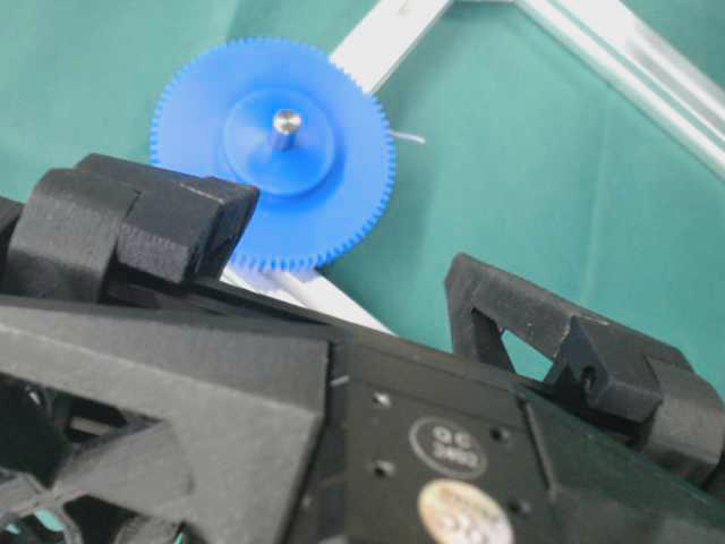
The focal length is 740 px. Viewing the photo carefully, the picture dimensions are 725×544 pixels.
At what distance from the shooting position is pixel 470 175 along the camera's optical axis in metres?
0.38

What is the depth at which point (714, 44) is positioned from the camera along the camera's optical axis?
0.42m

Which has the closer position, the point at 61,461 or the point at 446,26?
the point at 61,461

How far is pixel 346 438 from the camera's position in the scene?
0.08 metres

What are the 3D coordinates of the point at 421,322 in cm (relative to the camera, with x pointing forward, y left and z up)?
(36.5, -3.2, -2.0)

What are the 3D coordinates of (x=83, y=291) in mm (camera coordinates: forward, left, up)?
(116, 43, -1)

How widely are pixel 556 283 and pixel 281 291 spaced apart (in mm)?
142

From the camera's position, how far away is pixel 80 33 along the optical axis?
1.294 ft

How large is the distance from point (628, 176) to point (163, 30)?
0.26 metres

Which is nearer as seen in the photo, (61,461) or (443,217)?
(61,461)

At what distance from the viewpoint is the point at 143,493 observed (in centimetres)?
9.3

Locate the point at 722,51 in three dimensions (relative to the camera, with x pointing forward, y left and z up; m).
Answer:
(0.424, -0.210, 0.133)

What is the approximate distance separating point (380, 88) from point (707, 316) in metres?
0.22

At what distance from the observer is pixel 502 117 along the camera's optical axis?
390 millimetres

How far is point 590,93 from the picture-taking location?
40.4cm

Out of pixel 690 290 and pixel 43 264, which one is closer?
pixel 43 264

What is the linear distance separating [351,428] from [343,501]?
0.038ft

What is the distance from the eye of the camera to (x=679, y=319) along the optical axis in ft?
1.31

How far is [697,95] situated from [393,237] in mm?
191

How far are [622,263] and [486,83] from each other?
121 mm

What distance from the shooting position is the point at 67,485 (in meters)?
0.10
